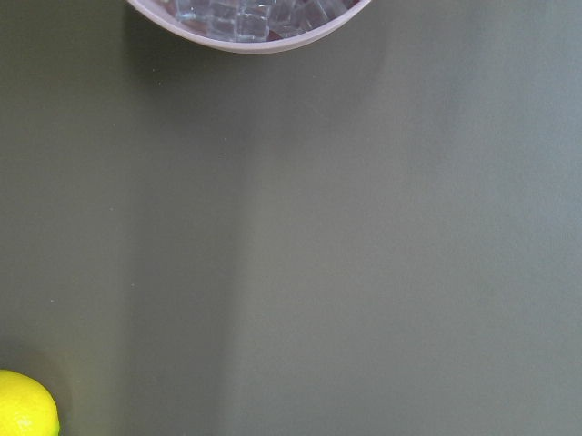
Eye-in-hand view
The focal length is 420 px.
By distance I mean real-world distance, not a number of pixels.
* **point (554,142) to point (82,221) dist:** 38.2 cm
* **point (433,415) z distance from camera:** 35.2 cm
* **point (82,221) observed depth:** 34.7 cm
